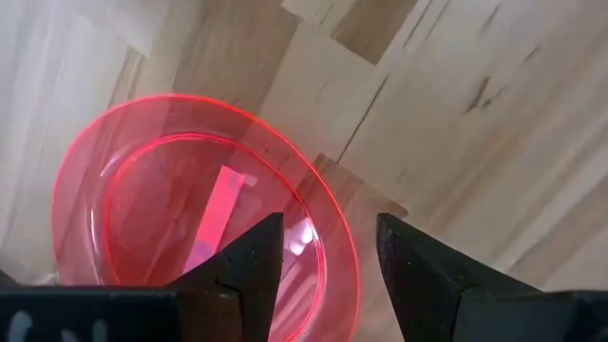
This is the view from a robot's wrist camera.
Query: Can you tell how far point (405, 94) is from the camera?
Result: 0.126 meters
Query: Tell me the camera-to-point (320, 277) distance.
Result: 0.152 meters
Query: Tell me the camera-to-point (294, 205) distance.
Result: 0.146 meters
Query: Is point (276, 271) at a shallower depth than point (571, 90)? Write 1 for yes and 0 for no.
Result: 1
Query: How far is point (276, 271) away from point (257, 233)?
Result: 0.014 meters
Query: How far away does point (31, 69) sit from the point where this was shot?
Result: 0.163 meters
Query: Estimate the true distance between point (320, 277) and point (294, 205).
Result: 0.039 meters
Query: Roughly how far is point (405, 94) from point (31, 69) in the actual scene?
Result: 0.192 meters
